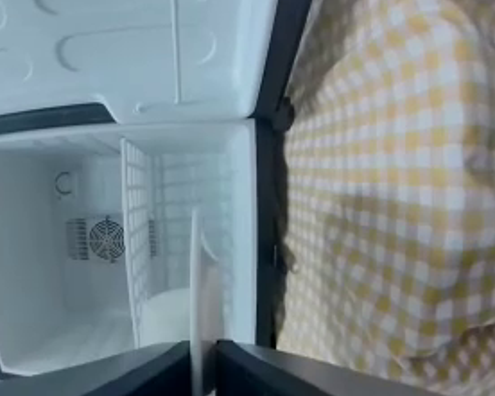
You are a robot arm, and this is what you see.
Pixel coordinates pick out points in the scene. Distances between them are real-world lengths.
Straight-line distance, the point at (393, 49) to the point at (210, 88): 157 mm.
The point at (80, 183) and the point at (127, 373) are 533 mm apart.
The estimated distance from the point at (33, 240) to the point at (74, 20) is 430 mm.
